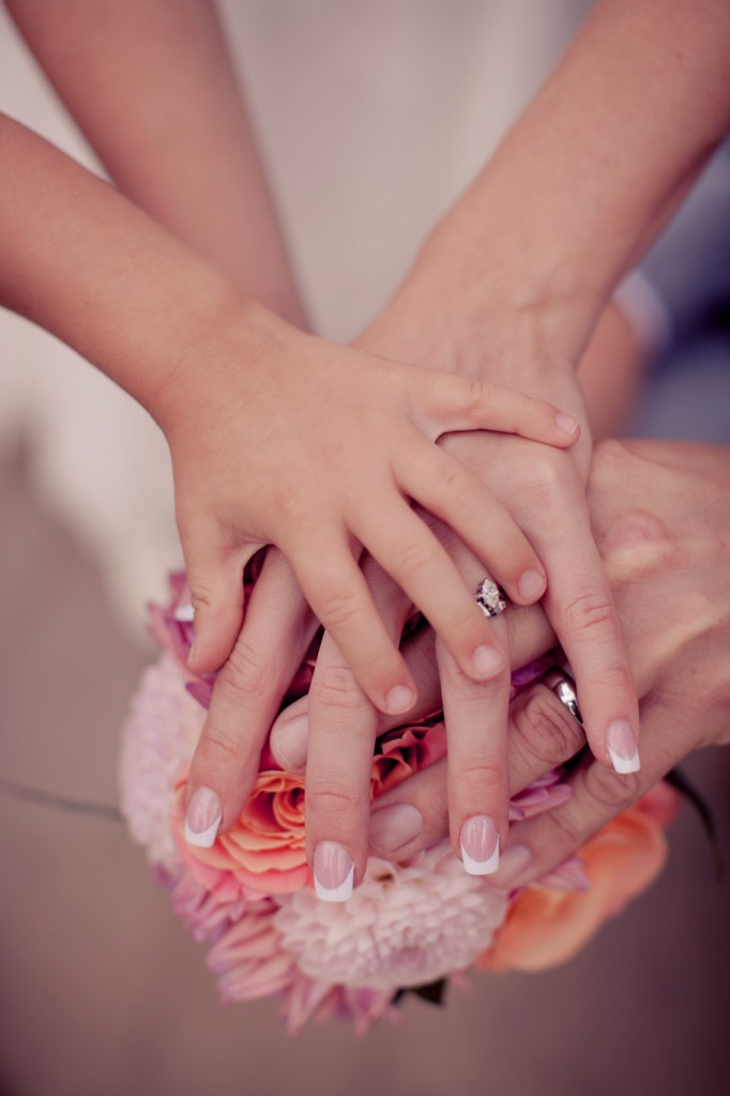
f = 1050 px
> What's the biggest dimension of the peach rose at (580, 911)? (in millimeters) Roughly is fine.
90
